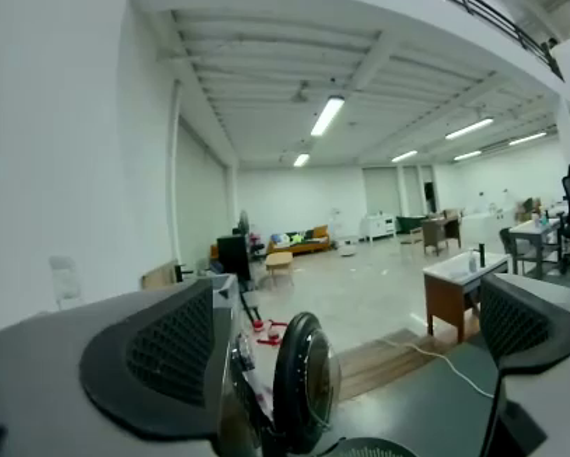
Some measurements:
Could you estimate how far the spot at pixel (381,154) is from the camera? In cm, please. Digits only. 483.4
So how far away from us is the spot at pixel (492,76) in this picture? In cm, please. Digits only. 140.3
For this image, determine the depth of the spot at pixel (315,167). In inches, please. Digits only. 228.6
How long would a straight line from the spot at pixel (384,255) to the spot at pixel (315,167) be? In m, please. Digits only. 3.058
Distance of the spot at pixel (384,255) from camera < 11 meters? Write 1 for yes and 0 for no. 1
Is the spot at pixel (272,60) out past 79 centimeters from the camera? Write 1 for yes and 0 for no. 1
